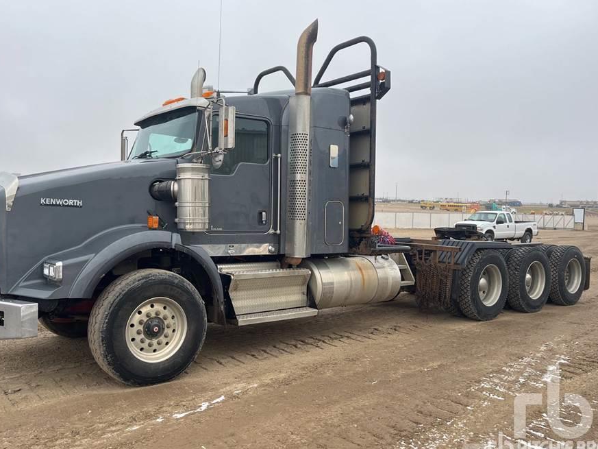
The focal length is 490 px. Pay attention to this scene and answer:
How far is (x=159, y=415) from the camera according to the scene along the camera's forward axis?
411 cm

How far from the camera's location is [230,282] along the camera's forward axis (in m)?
5.59

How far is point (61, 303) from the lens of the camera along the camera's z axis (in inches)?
189

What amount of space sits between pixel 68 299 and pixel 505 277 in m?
7.14

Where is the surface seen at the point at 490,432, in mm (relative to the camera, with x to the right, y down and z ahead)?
(1506, 1638, 3947)

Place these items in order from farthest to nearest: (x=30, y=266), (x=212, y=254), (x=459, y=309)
(x=459, y=309) → (x=212, y=254) → (x=30, y=266)

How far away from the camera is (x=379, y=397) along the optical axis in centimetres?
465

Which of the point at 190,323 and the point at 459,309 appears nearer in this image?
the point at 190,323

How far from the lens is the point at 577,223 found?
159ft

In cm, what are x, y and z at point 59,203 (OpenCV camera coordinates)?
(-236, -21, 472)

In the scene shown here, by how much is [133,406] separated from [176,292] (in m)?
1.16

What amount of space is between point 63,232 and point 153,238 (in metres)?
0.86

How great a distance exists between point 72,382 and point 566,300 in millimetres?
9116

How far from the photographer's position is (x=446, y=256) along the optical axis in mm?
8240

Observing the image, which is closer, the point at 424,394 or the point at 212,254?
the point at 424,394

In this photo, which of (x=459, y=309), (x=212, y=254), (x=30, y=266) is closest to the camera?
(x=30, y=266)

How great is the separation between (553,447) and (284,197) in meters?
3.85

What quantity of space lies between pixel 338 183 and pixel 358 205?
547 millimetres

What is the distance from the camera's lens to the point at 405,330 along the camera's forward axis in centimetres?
753

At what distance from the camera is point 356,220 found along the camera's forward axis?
7.17 m

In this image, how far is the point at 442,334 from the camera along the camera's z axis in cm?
732

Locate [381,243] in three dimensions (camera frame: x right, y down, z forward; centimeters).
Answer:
(137, 31, 826)

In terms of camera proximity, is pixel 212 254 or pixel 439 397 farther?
pixel 212 254
